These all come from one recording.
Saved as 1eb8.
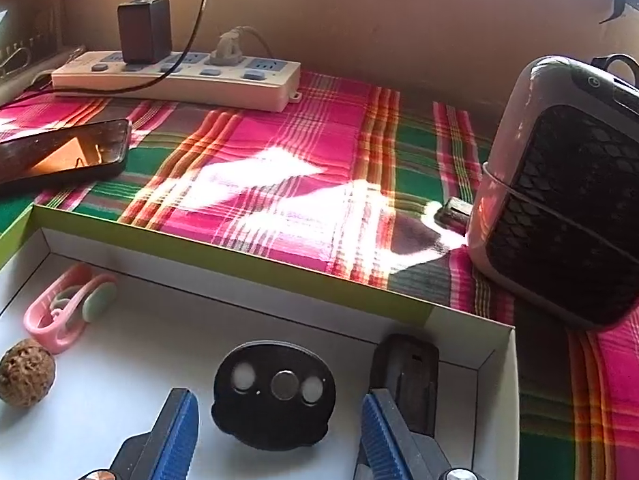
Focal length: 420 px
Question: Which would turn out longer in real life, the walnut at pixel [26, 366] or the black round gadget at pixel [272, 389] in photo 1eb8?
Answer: black round gadget

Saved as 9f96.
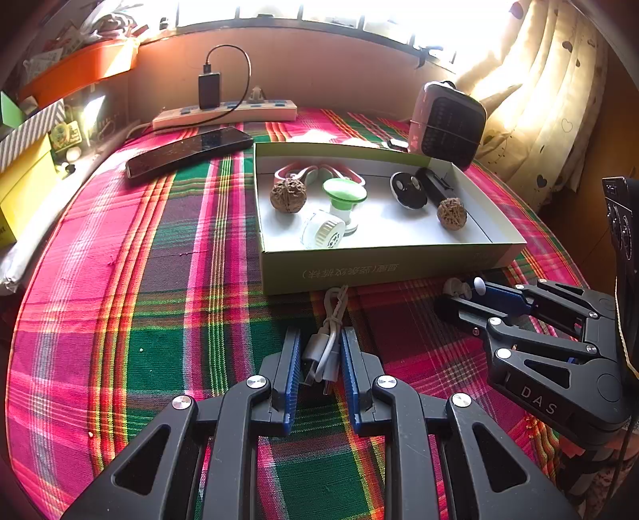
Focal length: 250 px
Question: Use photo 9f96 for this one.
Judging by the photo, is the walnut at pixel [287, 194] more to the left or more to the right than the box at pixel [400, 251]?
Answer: left

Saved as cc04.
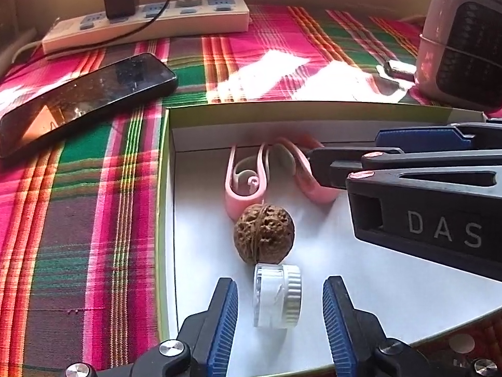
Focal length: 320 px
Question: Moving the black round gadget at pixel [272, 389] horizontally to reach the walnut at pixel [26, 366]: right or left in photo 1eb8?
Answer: left

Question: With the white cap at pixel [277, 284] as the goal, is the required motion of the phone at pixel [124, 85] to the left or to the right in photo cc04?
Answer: right

